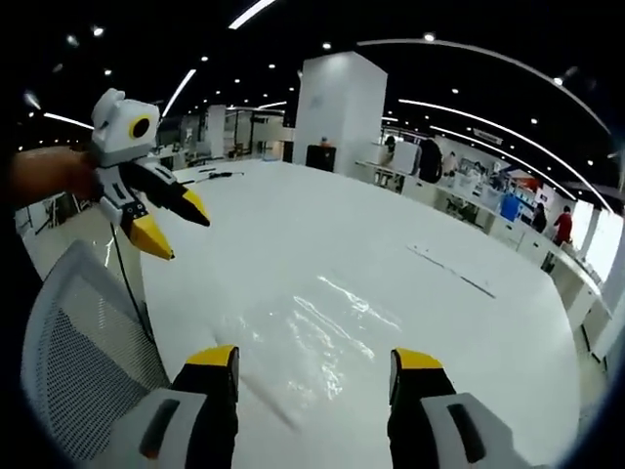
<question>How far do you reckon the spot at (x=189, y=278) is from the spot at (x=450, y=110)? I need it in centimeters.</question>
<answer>Just about 437.2cm.</answer>
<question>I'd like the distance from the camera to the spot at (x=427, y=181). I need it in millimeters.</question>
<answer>That's 1831mm.</answer>
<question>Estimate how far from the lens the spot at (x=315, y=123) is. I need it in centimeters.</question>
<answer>Close to 216.7cm.</answer>
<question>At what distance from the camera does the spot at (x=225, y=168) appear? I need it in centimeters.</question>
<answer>About 131.4cm.</answer>
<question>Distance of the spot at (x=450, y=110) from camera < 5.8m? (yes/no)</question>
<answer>Yes.</answer>
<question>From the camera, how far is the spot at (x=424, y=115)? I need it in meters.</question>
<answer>Around 3.435m.</answer>
